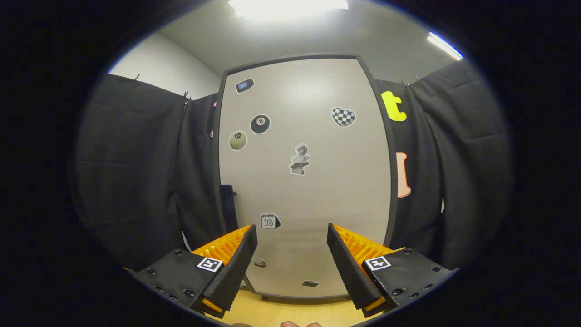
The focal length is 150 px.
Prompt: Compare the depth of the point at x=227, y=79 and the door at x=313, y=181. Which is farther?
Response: The point at x=227, y=79.

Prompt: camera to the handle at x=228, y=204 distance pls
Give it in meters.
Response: 0.258 meters.

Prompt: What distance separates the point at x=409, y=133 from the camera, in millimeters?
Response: 646 millimeters.

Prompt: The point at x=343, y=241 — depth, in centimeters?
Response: 10.3 centimeters.

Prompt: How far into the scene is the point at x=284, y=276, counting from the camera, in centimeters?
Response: 26.7 centimeters.

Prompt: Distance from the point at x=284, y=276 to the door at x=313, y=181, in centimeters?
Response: 29.2 centimeters.

